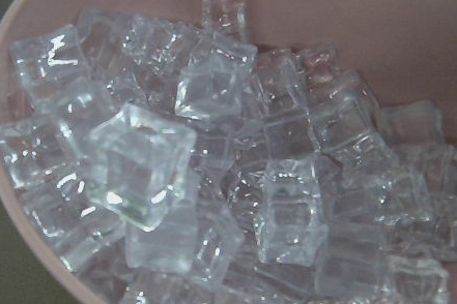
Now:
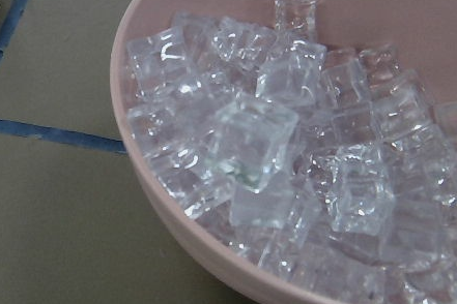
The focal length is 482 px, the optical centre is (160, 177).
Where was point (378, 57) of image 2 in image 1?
[317, 57]
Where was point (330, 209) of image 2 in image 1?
[257, 234]
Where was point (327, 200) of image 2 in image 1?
[255, 223]
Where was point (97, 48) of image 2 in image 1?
hidden
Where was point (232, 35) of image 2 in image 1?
[146, 35]
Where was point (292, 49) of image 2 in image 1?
[217, 50]
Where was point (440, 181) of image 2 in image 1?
[382, 200]
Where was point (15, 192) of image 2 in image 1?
out of view
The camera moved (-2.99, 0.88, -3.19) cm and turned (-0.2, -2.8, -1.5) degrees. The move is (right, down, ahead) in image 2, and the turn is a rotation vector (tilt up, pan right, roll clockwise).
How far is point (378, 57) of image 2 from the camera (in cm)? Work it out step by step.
Same point in image 1: (317, 57)
Lens distortion: small
Without the rotation = (317, 57) rotated by (0.2, 2.8, 1.5) degrees = (347, 58)
Parallax in x = 347 − 378 = -31 px
Pixels from centre = 347 − 160 = 187 px
Depth = (focal length × move right − pixels from centre × move ahead) ÷ parallax = (482 × (-2.99) − 187 × (-3.19)) ÷ (-31) = (-1441.18 − (-596.53)) ÷ (-31) = -844.65 ÷ (-31) = 27.2 cm
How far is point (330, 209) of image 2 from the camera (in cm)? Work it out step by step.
Same point in image 1: (257, 234)
Lens distortion: small
Without the rotation = (257, 234) rotated by (0.2, 2.8, 1.5) degrees = (280, 236)
Parallax in x = 280 − 330 = -50 px
Pixels from centre = 280 − 160 = 120 px
Depth = (focal length × move right − pixels from centre × move ahead) ÷ parallax = (482 × (-2.99) − 120 × (-3.19)) ÷ (-50) = (-1441.18 − (-382.8)) ÷ (-50) = -1058.38 ÷ (-50) = 21.2 cm
